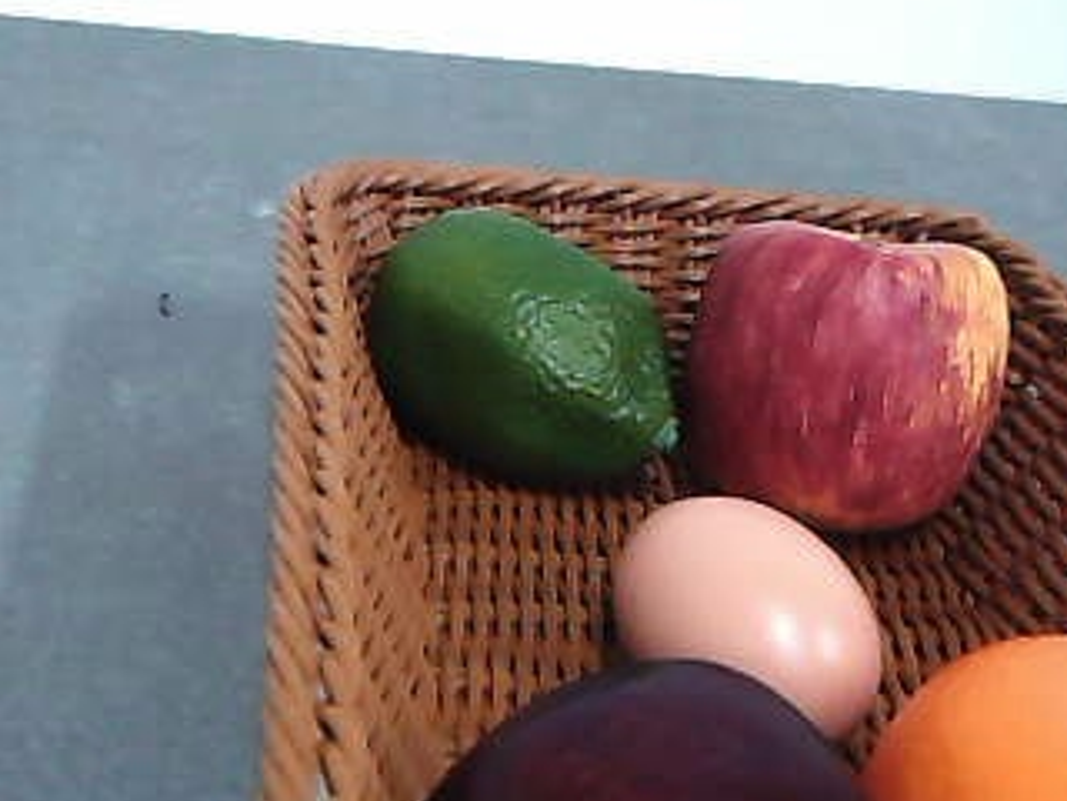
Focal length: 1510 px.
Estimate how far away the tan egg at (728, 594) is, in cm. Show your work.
Real size ≈ 5.3 cm
Opposite edges: (621, 551), (881, 656)
Apparent size = sqrt((881 - 621)^2 + (656 - 551)^2) = 280 px
Depth = focal length * real size / apparent size = 1510 * 5.3 / 280 = 28.6 cm
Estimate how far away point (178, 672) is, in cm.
32.2
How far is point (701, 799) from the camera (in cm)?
20.3
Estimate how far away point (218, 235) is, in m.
0.51
